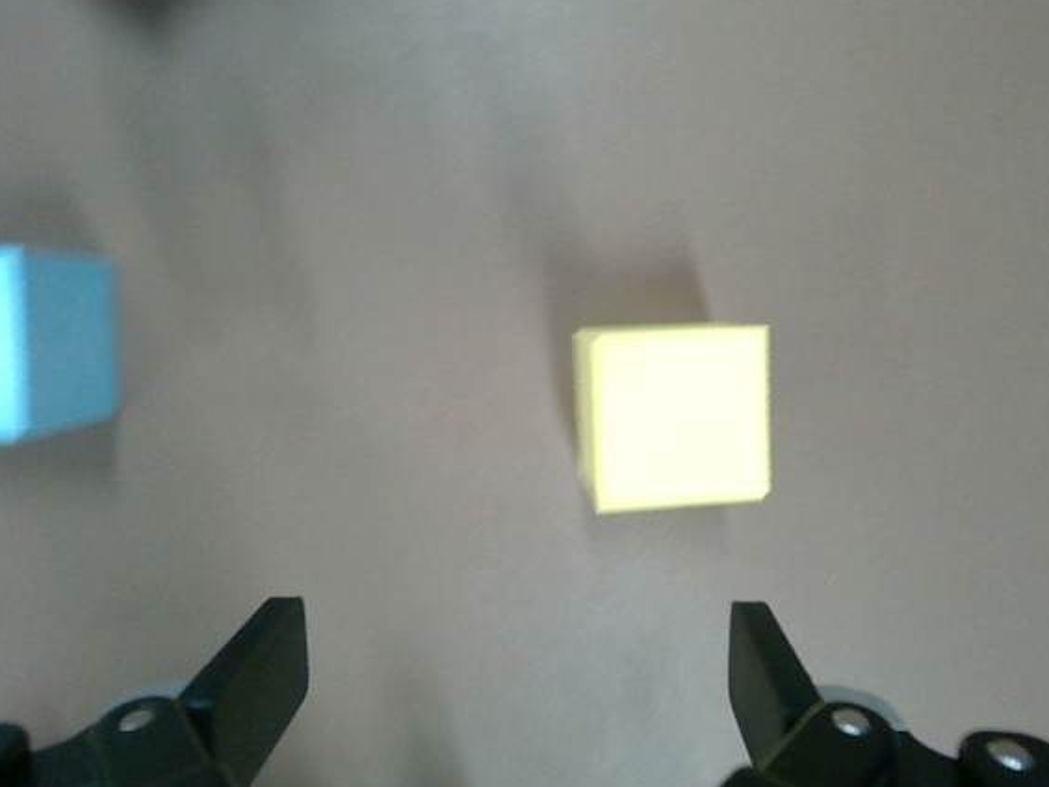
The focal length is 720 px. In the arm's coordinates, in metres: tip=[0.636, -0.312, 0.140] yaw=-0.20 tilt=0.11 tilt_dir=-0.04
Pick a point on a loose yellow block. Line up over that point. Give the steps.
Loose yellow block: pixel (678, 420)
Spot straight below the gripper: (503, 491)
Offset right in the image ~ 0.060 m
Offset up in the image ~ 0.038 m
Image right, in the arm's axes = (cos(yaw), sin(yaw)) = (cos(-0.20), sin(-0.20)) = (0.980, -0.199)
Image up, in the arm's axes = (-sin(yaw), cos(yaw)) = (0.199, 0.980)
Move = offset right * image right + offset up * image up = 0.060 * (0.980, -0.199) + 0.038 * (0.199, 0.980) = (0.066, 0.025) m
Goal = tip + move = (0.636, -0.312) + (0.066, 0.025) = (0.702, -0.287) m
Length of the move = sqrt(0.066**2 + 0.025**2) = 0.071 m
Lined up already (within 0.02 m)? 0.071 >= 0.02, so no
